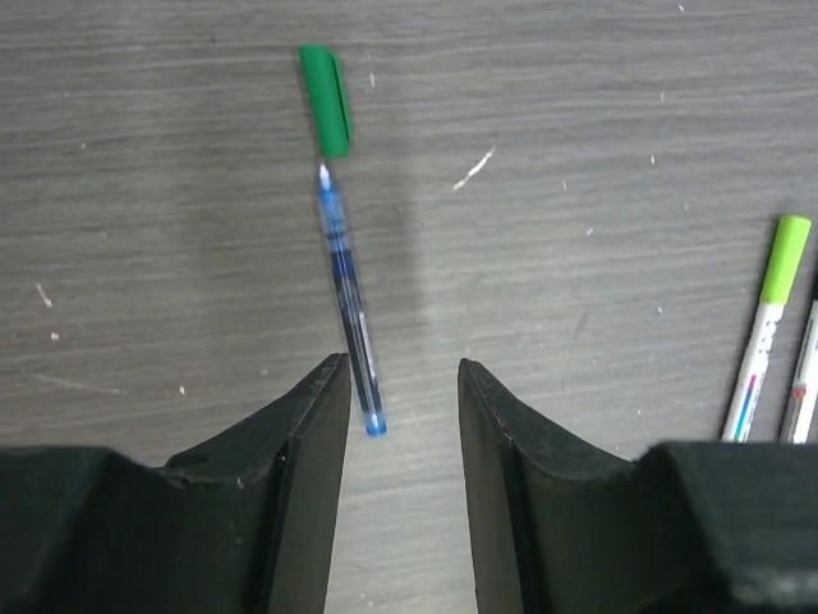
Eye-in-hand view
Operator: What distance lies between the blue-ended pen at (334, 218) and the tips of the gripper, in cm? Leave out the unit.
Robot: 8
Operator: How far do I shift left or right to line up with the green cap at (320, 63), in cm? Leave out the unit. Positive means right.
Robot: -3
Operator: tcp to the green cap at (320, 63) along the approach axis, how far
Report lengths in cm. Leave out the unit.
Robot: 11
